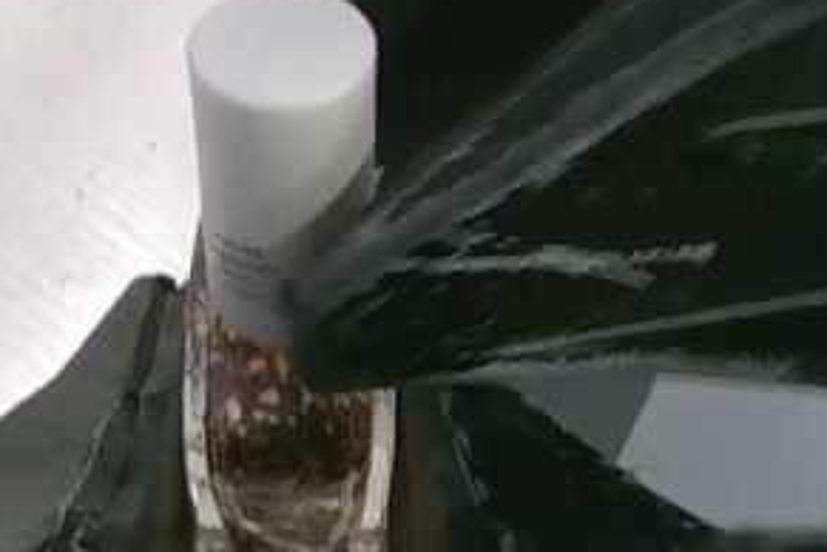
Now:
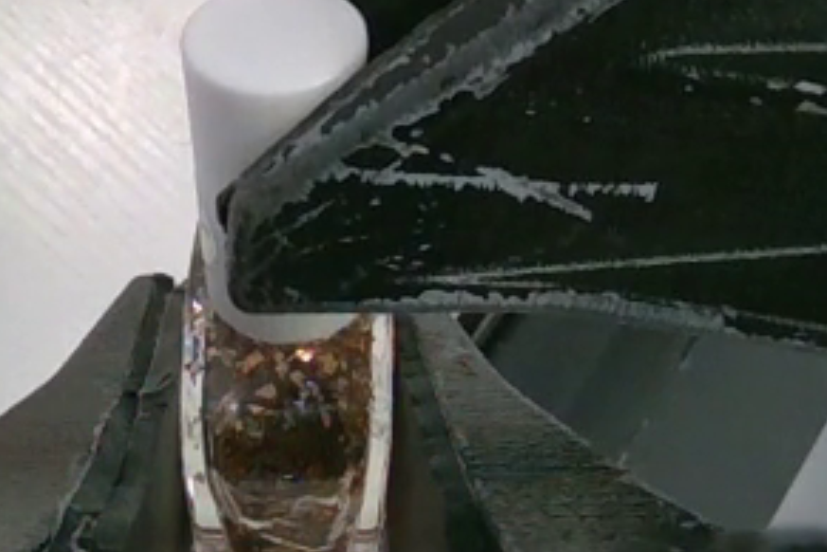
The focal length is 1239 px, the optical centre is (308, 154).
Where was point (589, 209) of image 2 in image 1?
moved
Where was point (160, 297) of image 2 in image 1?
on the gripper
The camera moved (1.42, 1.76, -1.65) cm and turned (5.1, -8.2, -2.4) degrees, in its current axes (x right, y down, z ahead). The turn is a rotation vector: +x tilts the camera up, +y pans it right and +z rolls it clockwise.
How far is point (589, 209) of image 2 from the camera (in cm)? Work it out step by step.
Match in image 1: it moved, so can't triangulate
Depth by eye: about 10.2 cm
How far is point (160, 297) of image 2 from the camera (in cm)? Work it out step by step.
Match in image 1: it moves with the camera, so can't triangulate
Depth by eye: about 13.5 cm
